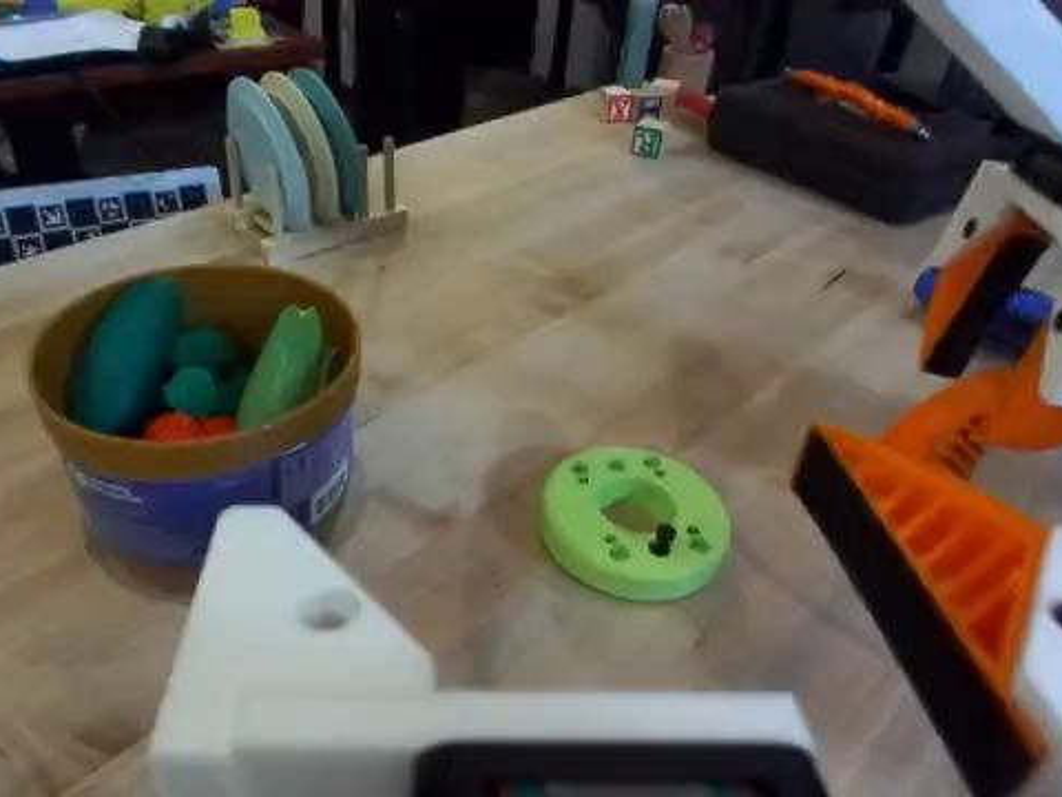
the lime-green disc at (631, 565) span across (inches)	3.4
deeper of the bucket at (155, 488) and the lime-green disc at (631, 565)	lime-green disc
